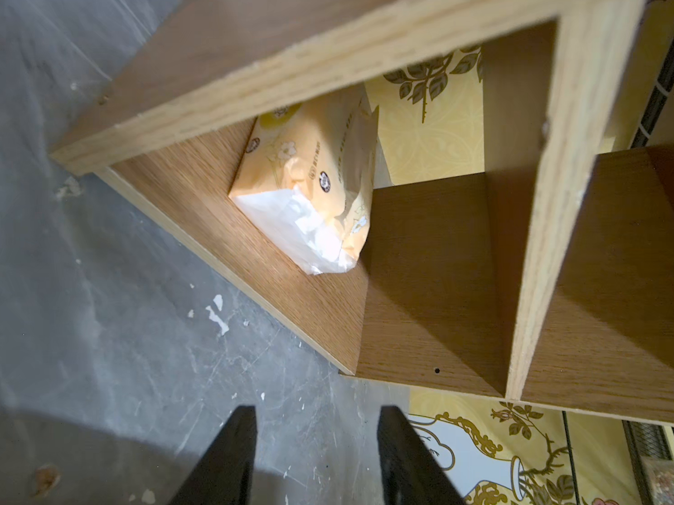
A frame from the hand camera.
Input: From where this photo was taken, how far away is the spot at pixel (228, 392)?
Output: 0.192 metres
Input: How far would I have to move to get from the spot at pixel (623, 242) to the spot at pixel (466, 423) in a straight line?
Output: 0.509 metres
Input: Give an estimate of the distance between the spot at pixel (394, 249) and the spot at pixel (228, 392).
Output: 0.271 metres
Input: Find the depth of the spot at pixel (466, 78).
Output: 0.503 metres
Input: Can you tell me which is farther away, the spot at pixel (394, 249) or the spot at pixel (422, 367)?
Output: the spot at pixel (394, 249)
Input: I need to know which is nearer the camera, the spot at pixel (466, 423) or the spot at pixel (623, 242).
Output: the spot at pixel (623, 242)
